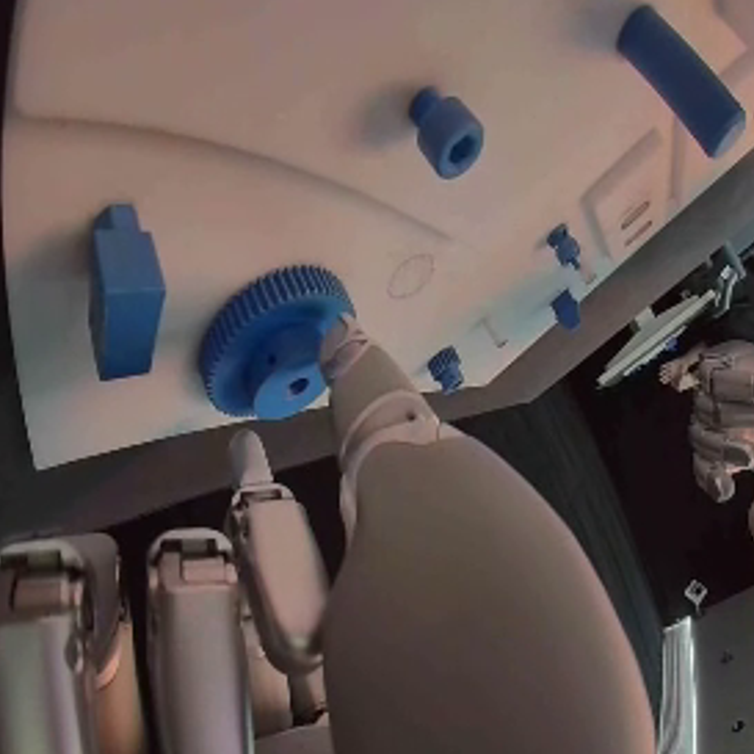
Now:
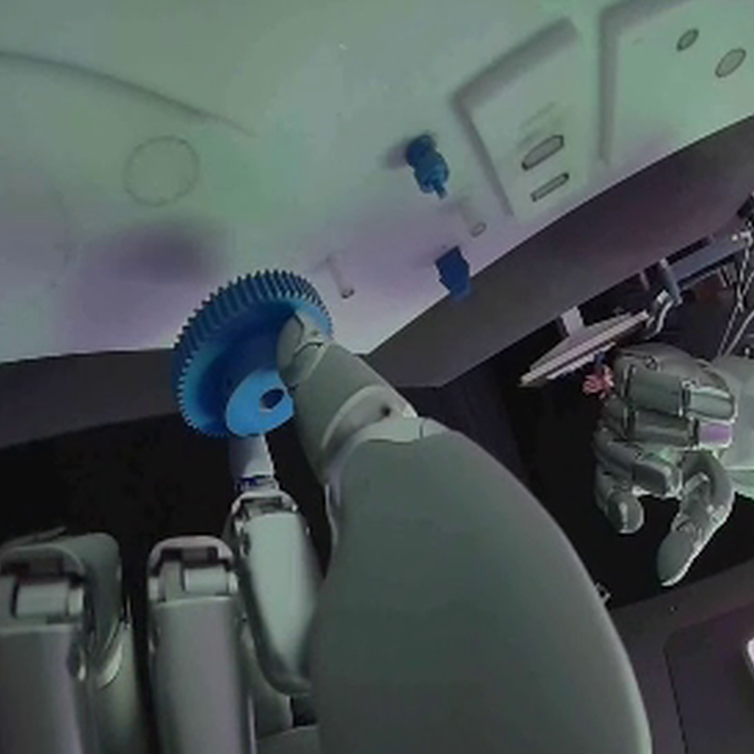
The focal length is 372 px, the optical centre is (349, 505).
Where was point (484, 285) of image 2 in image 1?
[585, 313]
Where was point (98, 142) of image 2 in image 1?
[384, 257]
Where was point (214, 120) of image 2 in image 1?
[451, 240]
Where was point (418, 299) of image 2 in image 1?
[535, 334]
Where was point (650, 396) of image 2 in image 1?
[730, 390]
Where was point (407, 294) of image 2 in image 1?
[527, 332]
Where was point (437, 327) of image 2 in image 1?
[542, 349]
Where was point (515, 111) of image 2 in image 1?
[621, 198]
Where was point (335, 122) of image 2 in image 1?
[514, 231]
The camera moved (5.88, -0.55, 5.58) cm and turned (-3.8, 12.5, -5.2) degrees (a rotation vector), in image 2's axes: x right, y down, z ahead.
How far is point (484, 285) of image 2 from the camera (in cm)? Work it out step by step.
Match in image 1: (585, 313)
Lens distortion: too large to triangulate
Depth by eye ≈ 30.7 cm
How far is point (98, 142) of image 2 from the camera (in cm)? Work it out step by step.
Match in image 1: (384, 257)
Lens distortion: too large to triangulate
Depth by eye ≈ 6.6 cm
